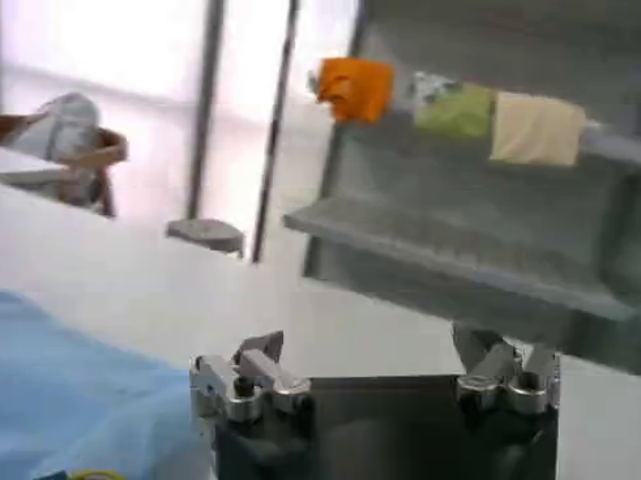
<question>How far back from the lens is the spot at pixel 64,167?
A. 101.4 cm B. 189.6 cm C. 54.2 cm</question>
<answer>A. 101.4 cm</answer>
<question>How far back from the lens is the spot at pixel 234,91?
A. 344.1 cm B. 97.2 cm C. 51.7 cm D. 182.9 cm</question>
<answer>D. 182.9 cm</answer>
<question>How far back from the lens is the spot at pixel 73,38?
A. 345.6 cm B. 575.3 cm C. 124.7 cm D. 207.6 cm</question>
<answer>D. 207.6 cm</answer>
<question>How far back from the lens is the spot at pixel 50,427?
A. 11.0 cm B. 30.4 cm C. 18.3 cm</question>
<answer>B. 30.4 cm</answer>
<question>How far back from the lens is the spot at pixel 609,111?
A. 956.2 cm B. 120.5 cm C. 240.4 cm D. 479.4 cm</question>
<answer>B. 120.5 cm</answer>
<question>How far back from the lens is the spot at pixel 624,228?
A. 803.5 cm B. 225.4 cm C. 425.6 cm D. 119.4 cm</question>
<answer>D. 119.4 cm</answer>
